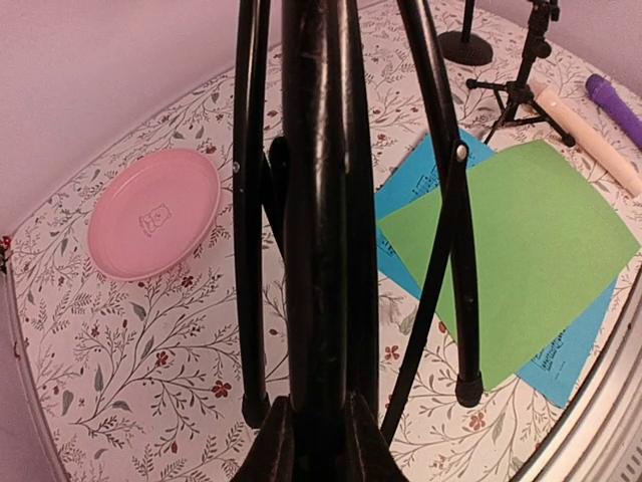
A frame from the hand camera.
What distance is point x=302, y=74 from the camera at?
about 0.070 meters

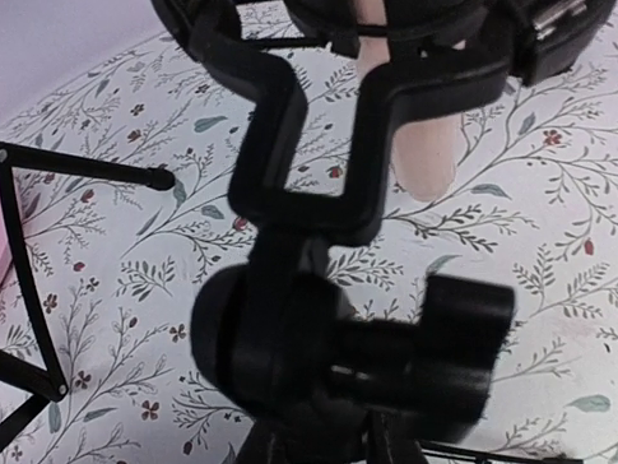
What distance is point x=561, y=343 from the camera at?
about 0.213 meters

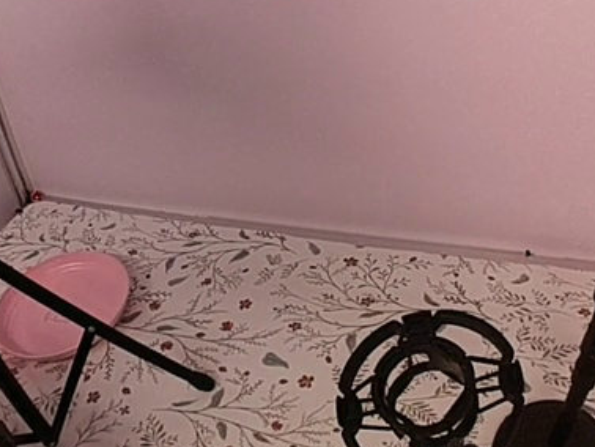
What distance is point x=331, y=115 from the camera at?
about 0.651 meters

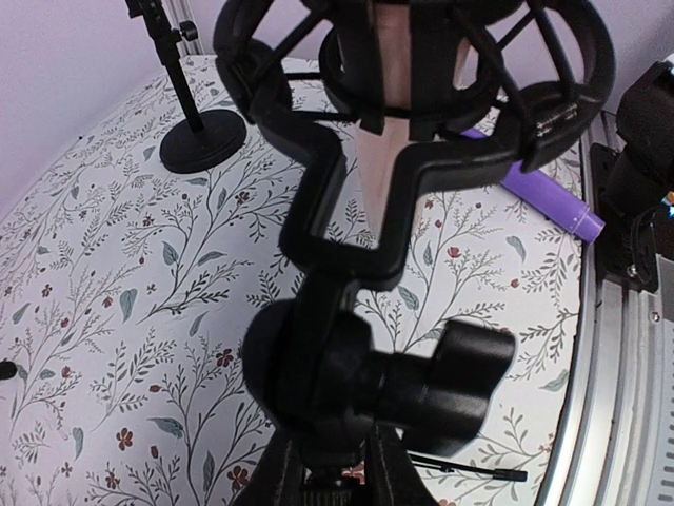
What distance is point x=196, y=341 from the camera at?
about 0.258 meters

